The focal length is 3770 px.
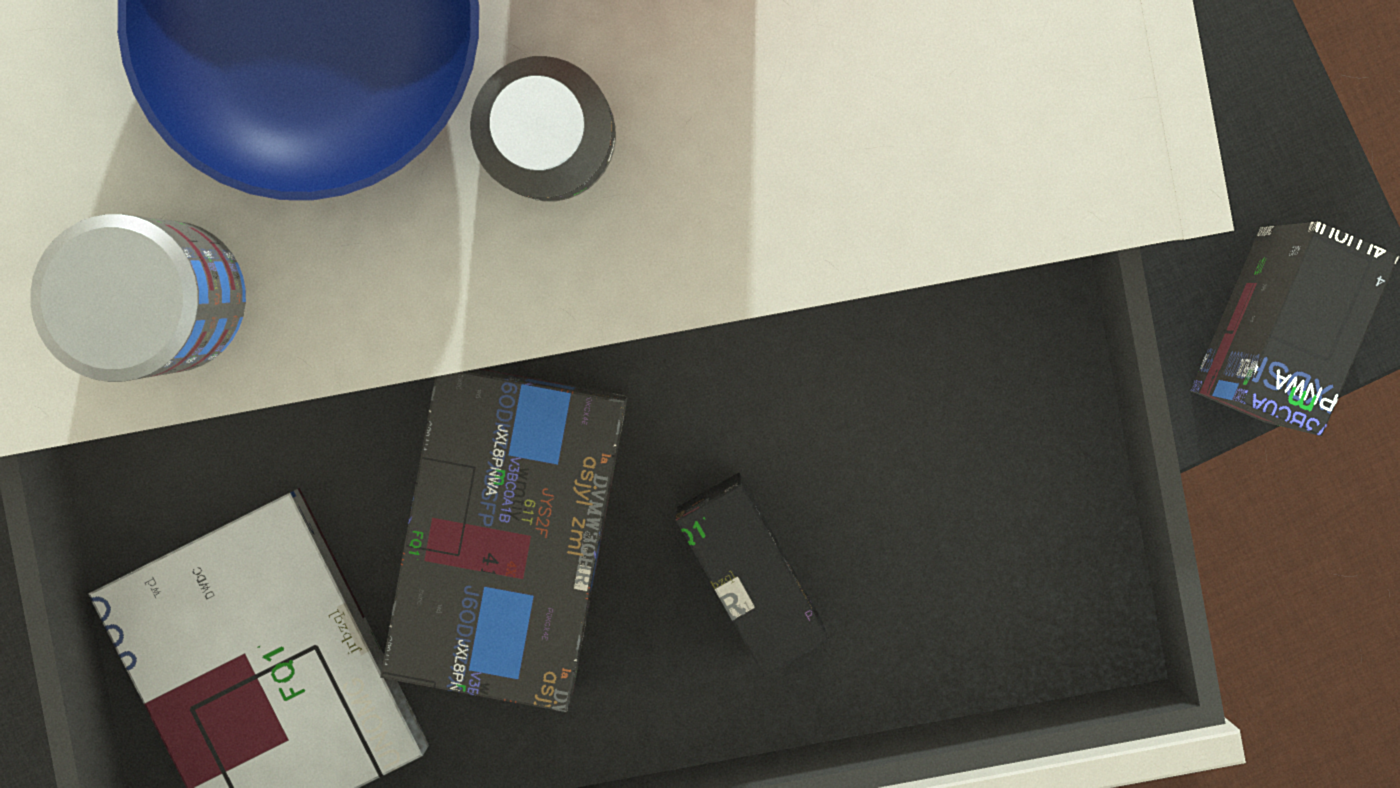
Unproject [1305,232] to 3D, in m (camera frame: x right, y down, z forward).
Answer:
(0.280, -0.075, 1.744)

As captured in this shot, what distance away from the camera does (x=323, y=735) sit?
142.8 centimetres

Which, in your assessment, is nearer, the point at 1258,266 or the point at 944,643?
the point at 944,643

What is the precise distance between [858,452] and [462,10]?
0.877ft

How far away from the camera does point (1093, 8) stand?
1318 millimetres

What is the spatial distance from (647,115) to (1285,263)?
0.534 meters

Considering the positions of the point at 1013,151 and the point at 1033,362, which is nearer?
the point at 1013,151

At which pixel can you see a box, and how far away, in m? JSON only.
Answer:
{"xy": [260, 659], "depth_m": 1.427}

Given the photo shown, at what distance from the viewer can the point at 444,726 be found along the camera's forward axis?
1.464m

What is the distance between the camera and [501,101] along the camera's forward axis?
1.217m

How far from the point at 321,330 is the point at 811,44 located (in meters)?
0.199

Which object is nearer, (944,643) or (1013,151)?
(1013,151)

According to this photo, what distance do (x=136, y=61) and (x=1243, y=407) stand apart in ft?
2.251

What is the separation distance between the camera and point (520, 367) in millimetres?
1460

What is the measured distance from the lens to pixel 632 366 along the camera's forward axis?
146.0 centimetres

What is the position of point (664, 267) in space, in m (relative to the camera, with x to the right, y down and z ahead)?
(-0.012, -0.044, 1.321)

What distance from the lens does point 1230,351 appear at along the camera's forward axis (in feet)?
5.976

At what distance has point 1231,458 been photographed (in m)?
2.599
